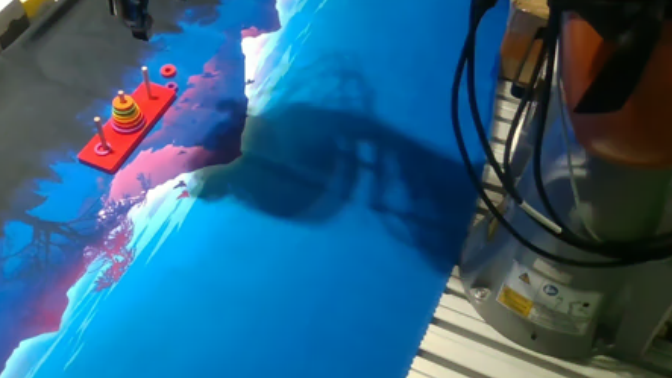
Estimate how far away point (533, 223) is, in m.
0.690
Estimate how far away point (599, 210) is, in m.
0.656
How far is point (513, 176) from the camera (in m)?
0.719
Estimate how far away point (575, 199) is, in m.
0.665
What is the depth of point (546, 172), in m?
0.685
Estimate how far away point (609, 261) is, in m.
0.667
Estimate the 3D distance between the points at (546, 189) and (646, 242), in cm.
10.1
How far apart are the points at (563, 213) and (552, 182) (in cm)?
3.1
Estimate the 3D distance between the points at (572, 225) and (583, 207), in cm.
2.0
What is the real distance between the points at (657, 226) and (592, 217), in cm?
6.1
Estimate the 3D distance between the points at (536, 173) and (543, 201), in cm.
2.9
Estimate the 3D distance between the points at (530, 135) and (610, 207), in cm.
10.7
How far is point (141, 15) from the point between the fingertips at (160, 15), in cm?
6.0
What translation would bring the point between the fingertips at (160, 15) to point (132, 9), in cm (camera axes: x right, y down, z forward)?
-1.9, 1.0, -8.0
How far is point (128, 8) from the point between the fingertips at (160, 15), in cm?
9.3
